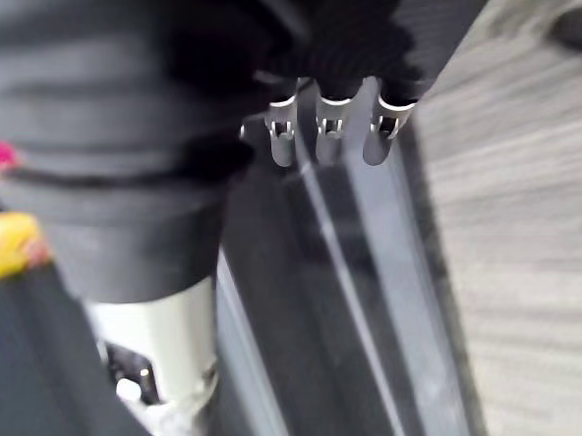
1. Next: pixel (96,303) or pixel (573,345), which is closer to the camera?
A: pixel (96,303) B: pixel (573,345)
A
2. Hey, which is nearer the camera, pixel (176,356) or pixel (440,227)?
A: pixel (176,356) B: pixel (440,227)
A
3. Which is at less depth: pixel (324,206) or pixel (1,183)?
A: pixel (1,183) B: pixel (324,206)
A
4. Depth reading at pixel (264,63)?
A: 1.3 inches B: 2.7 inches
B
5. If I drew a straight line from pixel (324,206) to pixel (573,345), how long would it be?
A: 12.1 inches B: 3.5 inches C: 6.5 inches D: 22.3 inches
D
6. What's the straight distance from pixel (1,183) over to pixel (264,63)?
A: 1.0 inches B: 2.2 inches
B
